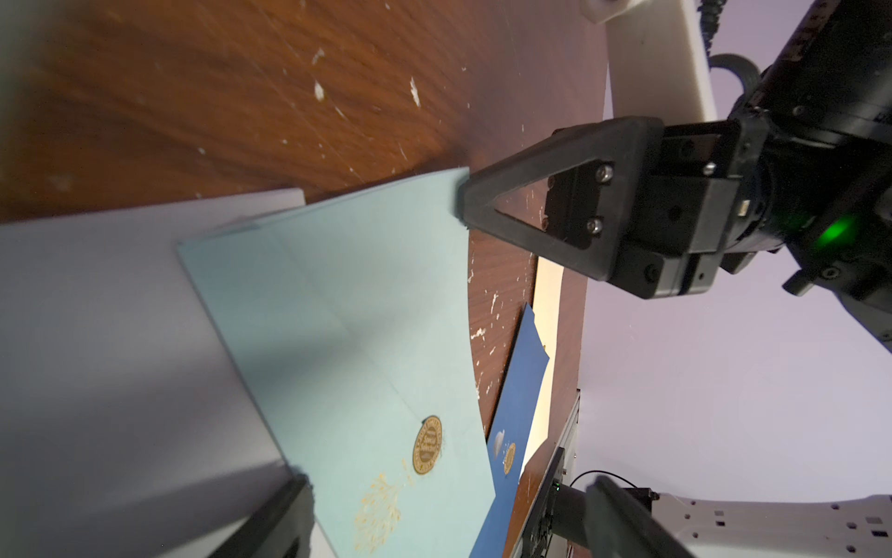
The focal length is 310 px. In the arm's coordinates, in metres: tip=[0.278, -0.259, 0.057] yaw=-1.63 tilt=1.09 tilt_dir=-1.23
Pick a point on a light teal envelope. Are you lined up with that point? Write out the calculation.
Light teal envelope: pixel (348, 315)
Spot straight below the gripper: (354, 445)
Gap right in the picture ≈ -0.004 m
Gap up in the picture ≈ 0.045 m
Picture right, in the arm's axes = (cos(yaw), sin(yaw)) = (cos(-1.63), sin(-1.63)) = (-0.059, -0.998)
Picture up, in the arm's axes = (-sin(yaw), cos(yaw)) = (0.998, -0.059)
Move = gap right * picture right + gap up * picture up = -0.004 * (-0.059, -0.998) + 0.045 * (0.998, -0.059) = (0.045, 0.001) m
Target = tip + move = (0.278, -0.259) + (0.045, 0.001) = (0.323, -0.258) m
Length of the move = sqrt(0.045^2 + 0.001^2) = 0.045 m
Lined up (within 0.02 m)? 0.045 >= 0.02, so no
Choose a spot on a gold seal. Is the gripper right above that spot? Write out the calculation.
Gold seal: pixel (428, 445)
Spot straight below the gripper: (354, 445)
Gap right in the picture ≈ 0.046 m
Gap up in the picture ≈ -0.023 m
Picture right, in the arm's axes = (cos(yaw), sin(yaw)) = (cos(-1.63), sin(-1.63)) = (-0.059, -0.998)
Picture up, in the arm's axes = (-sin(yaw), cos(yaw)) = (0.998, -0.059)
Move = gap right * picture right + gap up * picture up = 0.046 * (-0.059, -0.998) + (-0.023) * (0.998, -0.059) = (-0.026, -0.045) m
Target = tip + move = (0.278, -0.259) + (-0.026, -0.045) = (0.252, -0.304) m
Length of the move = sqrt((-0.026)^2 + (-0.045)^2) = 0.052 m
Lined up (within 0.02 m)? 0.052 >= 0.02, so no
